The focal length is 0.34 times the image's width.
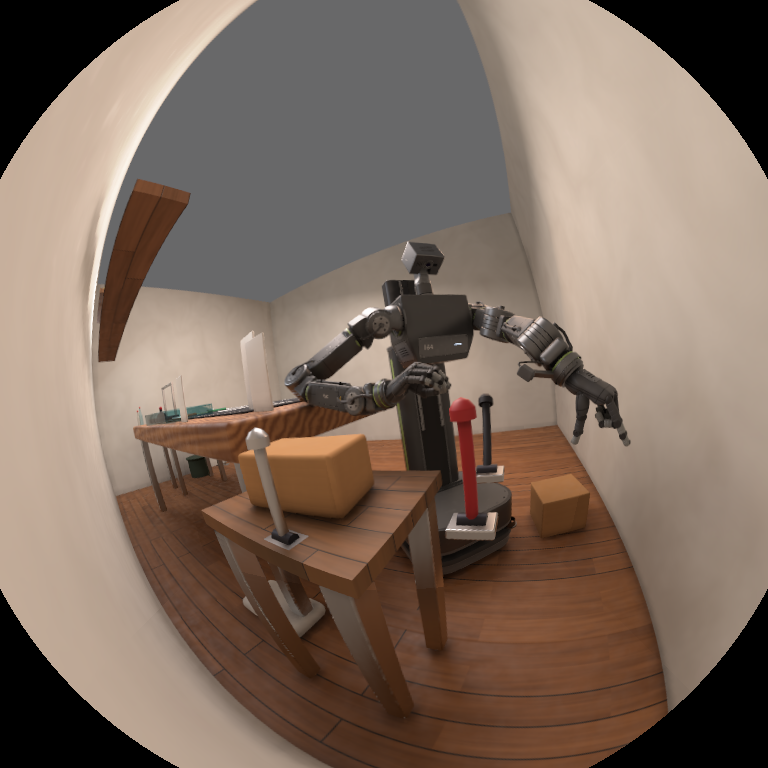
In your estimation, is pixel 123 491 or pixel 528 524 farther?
pixel 123 491

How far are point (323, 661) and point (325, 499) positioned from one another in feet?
2.096

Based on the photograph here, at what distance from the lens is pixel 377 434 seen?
333.0cm

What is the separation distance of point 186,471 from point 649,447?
12.874 ft

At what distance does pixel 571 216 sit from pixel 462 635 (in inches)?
62.62

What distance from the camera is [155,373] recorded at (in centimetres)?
230.1

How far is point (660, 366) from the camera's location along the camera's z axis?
0.415 m

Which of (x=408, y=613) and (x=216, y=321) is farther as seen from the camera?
(x=216, y=321)

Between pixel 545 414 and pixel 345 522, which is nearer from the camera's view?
pixel 345 522

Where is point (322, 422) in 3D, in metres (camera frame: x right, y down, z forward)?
(-0.189, 0.118, 0.785)

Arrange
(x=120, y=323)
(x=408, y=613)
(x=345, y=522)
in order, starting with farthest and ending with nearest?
(x=120, y=323) > (x=408, y=613) > (x=345, y=522)

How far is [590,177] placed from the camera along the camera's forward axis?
461 mm

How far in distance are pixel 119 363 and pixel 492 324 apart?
11.460ft

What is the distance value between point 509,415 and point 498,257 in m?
1.717

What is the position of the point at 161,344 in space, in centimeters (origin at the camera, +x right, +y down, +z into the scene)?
(-274.3, -48.7, 239.2)

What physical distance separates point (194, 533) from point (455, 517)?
1.731 metres

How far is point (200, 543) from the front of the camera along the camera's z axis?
3.463ft

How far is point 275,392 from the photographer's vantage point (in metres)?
4.032

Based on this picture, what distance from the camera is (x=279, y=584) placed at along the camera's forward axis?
23.01 inches

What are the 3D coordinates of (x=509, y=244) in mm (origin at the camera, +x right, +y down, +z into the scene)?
(1369, -1522, 2357)

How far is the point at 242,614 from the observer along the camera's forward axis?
59.1 cm

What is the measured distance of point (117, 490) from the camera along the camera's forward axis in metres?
1.615

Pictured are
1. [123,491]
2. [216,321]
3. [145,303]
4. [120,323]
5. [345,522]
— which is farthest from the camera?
[216,321]
